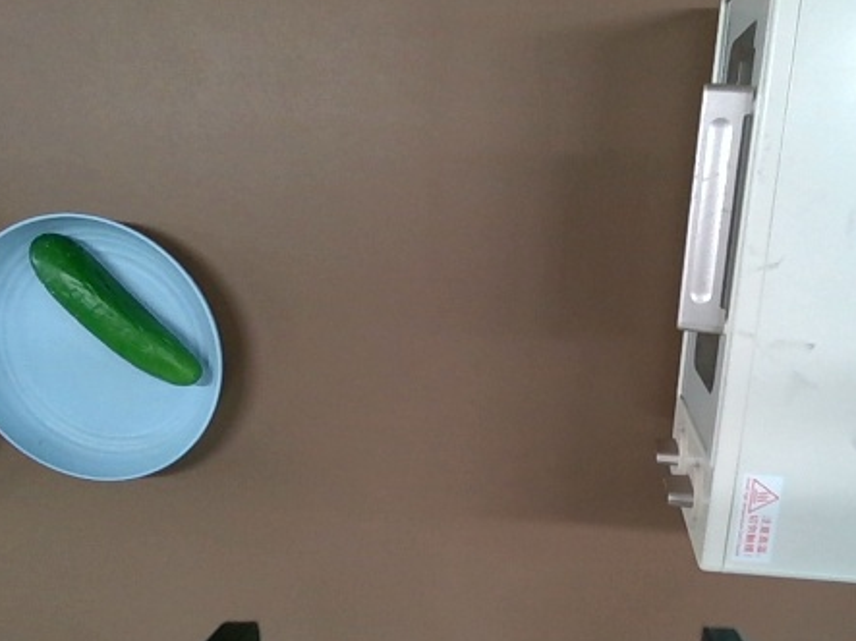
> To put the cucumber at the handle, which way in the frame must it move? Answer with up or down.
up
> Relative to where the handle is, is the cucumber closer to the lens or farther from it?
farther
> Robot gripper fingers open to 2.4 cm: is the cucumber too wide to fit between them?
yes
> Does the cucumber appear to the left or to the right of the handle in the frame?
left
